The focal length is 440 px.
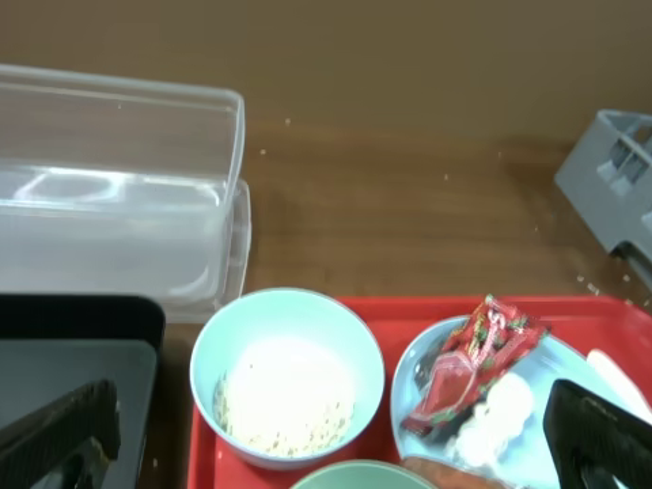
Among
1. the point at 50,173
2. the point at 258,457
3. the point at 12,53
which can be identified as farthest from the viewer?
the point at 12,53

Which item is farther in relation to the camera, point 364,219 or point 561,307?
point 364,219

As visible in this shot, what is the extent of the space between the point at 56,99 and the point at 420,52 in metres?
0.409

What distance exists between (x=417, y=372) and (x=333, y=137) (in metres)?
0.354

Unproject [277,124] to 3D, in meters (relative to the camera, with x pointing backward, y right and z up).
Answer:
(-0.588, -0.064, 0.159)

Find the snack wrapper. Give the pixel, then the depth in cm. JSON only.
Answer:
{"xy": [477, 356], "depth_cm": 31.8}

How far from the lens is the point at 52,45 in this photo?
0.512 metres

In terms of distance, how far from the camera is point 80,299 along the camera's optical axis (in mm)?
298

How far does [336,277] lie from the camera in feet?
1.310

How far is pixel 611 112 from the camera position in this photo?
20.72 inches

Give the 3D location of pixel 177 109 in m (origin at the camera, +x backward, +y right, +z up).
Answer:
(-0.406, -0.136, 0.124)

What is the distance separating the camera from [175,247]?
0.318 meters

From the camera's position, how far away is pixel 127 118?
1.366 feet

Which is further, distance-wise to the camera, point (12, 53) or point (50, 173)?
point (12, 53)

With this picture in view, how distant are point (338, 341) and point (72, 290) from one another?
208mm

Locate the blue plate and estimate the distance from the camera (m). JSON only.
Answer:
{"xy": [409, 364], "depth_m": 0.324}

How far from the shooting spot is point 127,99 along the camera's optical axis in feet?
1.317

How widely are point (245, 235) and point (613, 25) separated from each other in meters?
0.536

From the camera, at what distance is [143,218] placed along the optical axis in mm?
276
